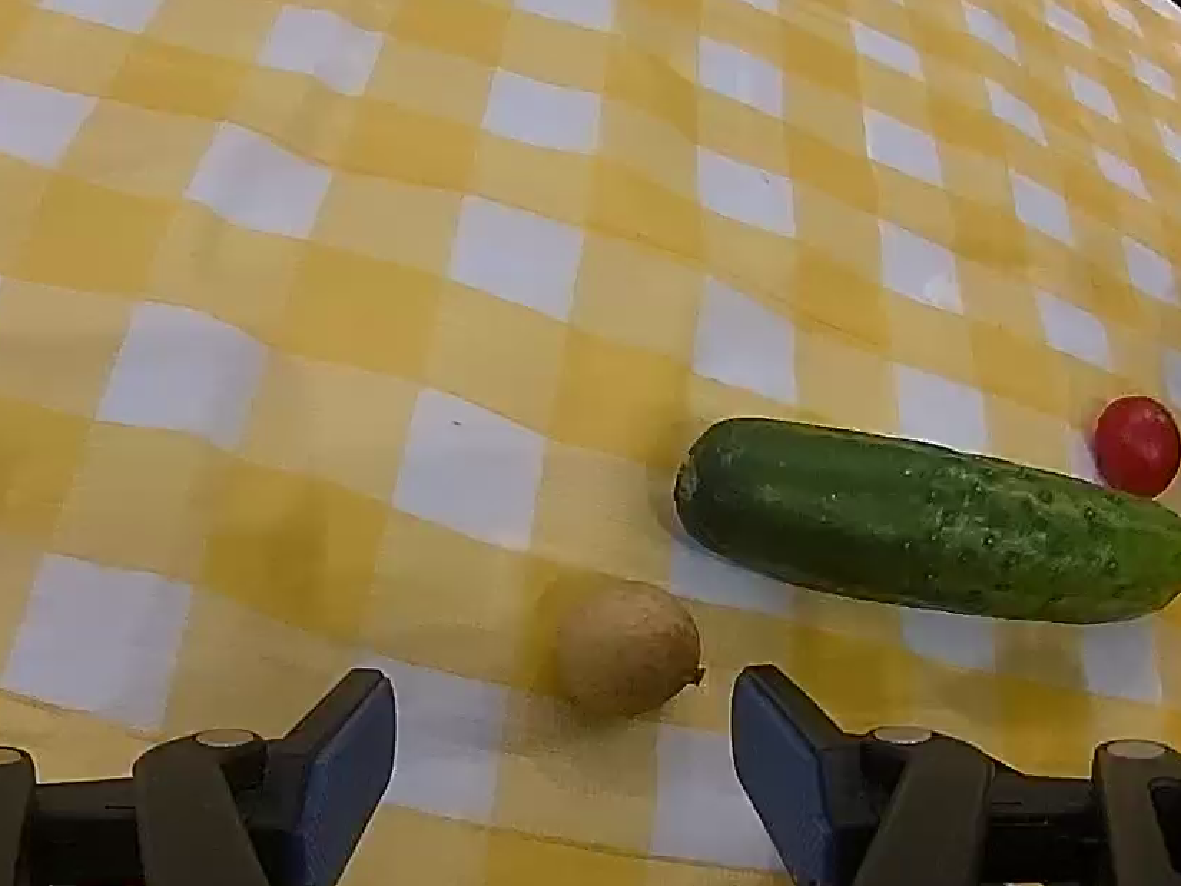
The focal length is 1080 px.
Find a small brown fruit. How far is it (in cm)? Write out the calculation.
Location: (624, 646)
Endpoints: (558, 683), (692, 616)
Size in the image = √((692 − 558)² + (683 − 616)²) = 150 px
True size ≈ 2.9 cm
Distance from the camera = focal length × true size / size in the image = 1080 × 2.9 / 150 = 20.9 cm
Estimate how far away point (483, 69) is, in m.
0.288
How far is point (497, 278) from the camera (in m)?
0.252
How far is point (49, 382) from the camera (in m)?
0.199
